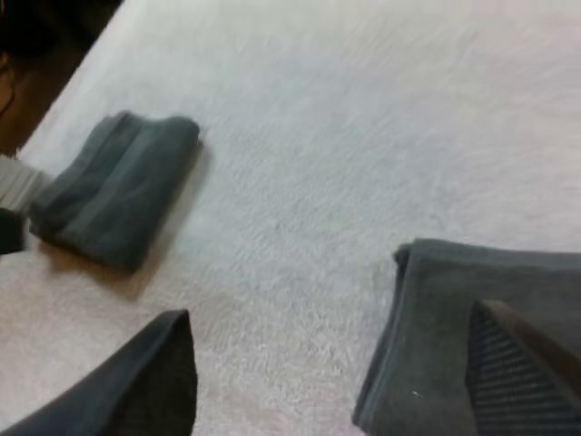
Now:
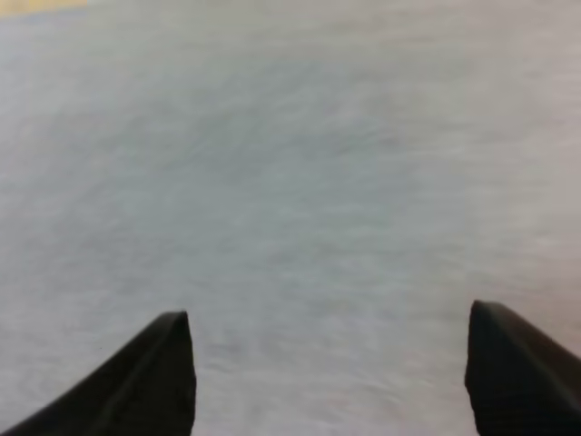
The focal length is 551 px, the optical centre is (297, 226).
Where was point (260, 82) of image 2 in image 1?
out of view
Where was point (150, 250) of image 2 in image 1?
[473, 166]
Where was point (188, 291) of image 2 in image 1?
[512, 215]
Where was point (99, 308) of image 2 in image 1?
[408, 207]
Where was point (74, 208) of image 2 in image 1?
[395, 108]
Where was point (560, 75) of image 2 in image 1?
out of view
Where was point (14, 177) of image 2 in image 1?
[335, 67]
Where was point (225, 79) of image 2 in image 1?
out of view
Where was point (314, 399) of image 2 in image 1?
out of view
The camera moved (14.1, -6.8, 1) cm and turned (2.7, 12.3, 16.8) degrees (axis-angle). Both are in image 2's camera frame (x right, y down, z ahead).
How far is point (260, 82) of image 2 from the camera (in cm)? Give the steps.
In image 1: out of view, so can't triangulate
Depth by eye: about 46.3 cm
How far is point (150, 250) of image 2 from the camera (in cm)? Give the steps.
In image 1: (473, 166)
Lens distortion: small
Corrected for the turn = (473, 166) rotated by (-2.7, -12.3, -16.8) degrees = (331, 164)
Shift in x = 331 - 150 = 181 px
Pixels from centre = 331 - 297 = 34 px
Depth = (focal length * move right - pixels from centre * move ahead) / shift = (551 * 14.1 - 34 * 1) / 181 = (7769.1 - 34) / 181 = 7735.1 / 181 = 42.7 cm
